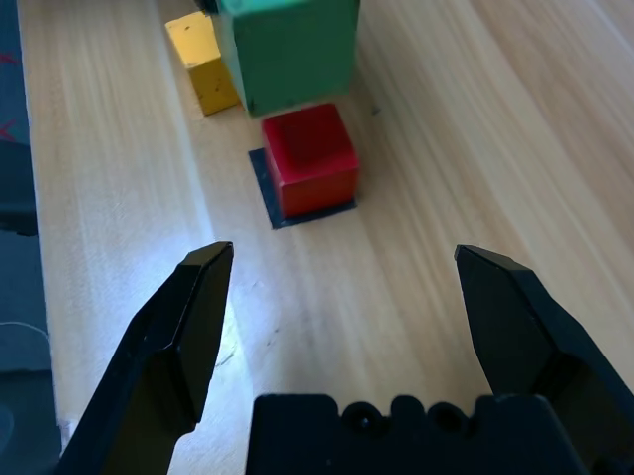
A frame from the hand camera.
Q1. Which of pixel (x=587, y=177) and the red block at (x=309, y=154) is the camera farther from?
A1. pixel (x=587, y=177)

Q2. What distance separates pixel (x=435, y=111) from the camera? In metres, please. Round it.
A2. 0.25 m

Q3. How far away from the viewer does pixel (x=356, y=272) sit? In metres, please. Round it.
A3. 0.21 m

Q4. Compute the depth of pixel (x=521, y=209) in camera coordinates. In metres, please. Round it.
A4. 0.22 m

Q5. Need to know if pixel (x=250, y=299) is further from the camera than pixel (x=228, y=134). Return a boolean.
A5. false

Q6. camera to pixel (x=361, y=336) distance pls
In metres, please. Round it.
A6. 0.19 m

